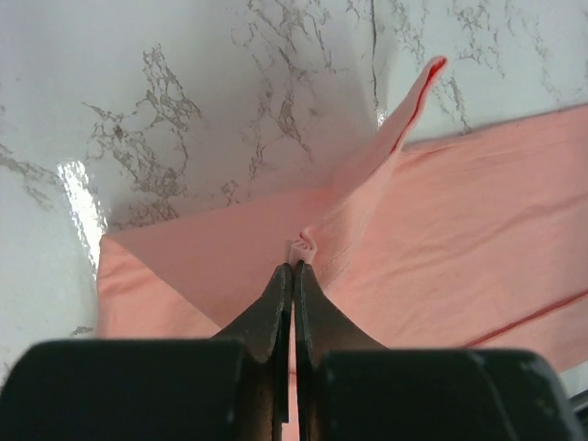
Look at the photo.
Estimate how far from the lens the salmon-pink t-shirt at pixel (447, 204) is. [cm]
Answer:
About 34.0 cm
Estimate how far from the lens the table at pixel (177, 89) is. [cm]
Answer:
About 23.8 cm
Estimate how far from the lens pixel (26, 35) is. [cm]
Answer:
About 20.4 cm
Estimate how far from the lens pixel (575, 257) is. [cm]
Answer:
About 43.0 cm
Estimate how far from the lens pixel (469, 298) is. [cm]
Answer:
About 38.7 cm
Estimate how far from the lens pixel (349, 152) is. [cm]
Answer:
About 29.1 cm
Along the viewing direction, how far away is pixel (94, 194)? [cm]
Answer:
About 23.9 cm
